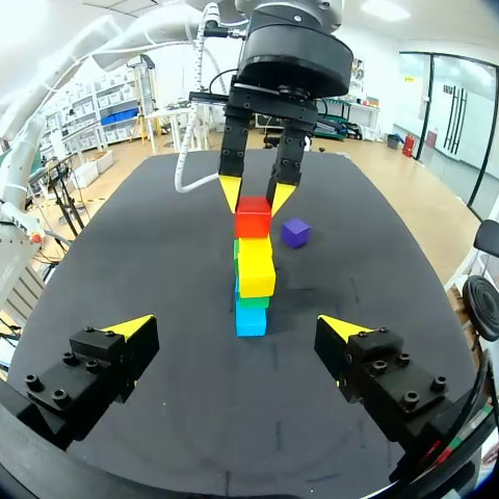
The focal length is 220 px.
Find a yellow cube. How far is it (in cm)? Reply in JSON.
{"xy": [255, 267], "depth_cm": 18.6}
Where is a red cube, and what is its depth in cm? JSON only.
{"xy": [253, 212], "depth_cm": 19.7}
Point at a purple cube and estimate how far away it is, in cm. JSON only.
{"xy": [294, 229], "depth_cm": 32.1}
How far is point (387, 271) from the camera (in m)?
0.286
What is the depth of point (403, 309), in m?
0.234
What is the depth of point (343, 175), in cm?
53.2
